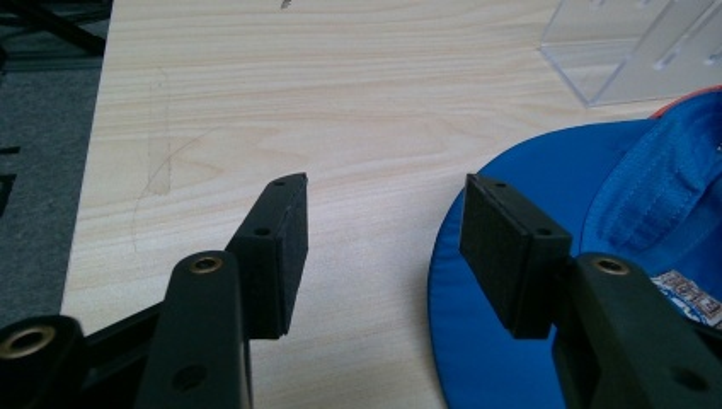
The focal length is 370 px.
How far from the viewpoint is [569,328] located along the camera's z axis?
73 millimetres

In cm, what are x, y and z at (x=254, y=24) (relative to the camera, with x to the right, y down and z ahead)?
(-7.1, -12.0, 24.5)

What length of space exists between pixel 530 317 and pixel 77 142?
3.794 ft

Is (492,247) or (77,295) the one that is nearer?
(492,247)

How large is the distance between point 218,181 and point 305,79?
0.086 m

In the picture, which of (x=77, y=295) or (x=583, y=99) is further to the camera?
(x=583, y=99)

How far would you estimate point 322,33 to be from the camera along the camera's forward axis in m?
0.247

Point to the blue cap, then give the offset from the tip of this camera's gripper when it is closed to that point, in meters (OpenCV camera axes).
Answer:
(646,196), offset (0.114, 0.001, 0.045)

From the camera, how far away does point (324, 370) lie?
13.4 cm

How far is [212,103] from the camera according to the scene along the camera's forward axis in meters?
0.202

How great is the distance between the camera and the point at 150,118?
0.629ft

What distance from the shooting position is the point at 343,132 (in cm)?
20.0

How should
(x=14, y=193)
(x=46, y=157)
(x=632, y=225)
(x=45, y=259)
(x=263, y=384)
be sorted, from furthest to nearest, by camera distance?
1. (x=46, y=157)
2. (x=14, y=193)
3. (x=45, y=259)
4. (x=632, y=225)
5. (x=263, y=384)

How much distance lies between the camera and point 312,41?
0.241 m

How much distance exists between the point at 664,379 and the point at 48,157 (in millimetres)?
1181

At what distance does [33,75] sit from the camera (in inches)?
41.20

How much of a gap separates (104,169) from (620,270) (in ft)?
0.656

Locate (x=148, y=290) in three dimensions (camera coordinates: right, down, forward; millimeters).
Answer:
(-83, 33, 143)
